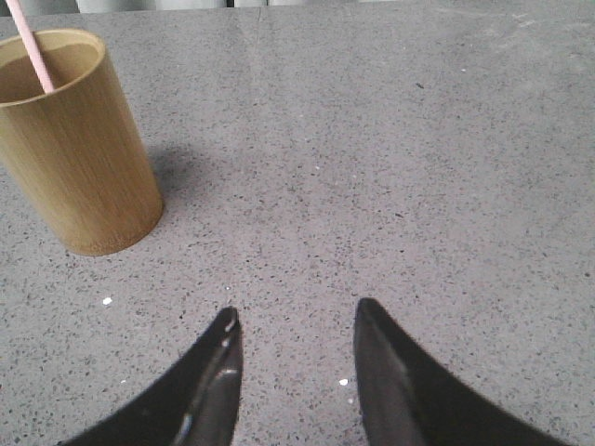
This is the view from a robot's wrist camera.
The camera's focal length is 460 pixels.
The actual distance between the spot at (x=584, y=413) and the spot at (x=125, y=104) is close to 32 centimetres.
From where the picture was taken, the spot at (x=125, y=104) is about 29 centimetres away.
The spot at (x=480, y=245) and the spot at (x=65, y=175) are 27 centimetres apart.
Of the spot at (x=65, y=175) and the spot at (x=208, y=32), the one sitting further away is the spot at (x=208, y=32).
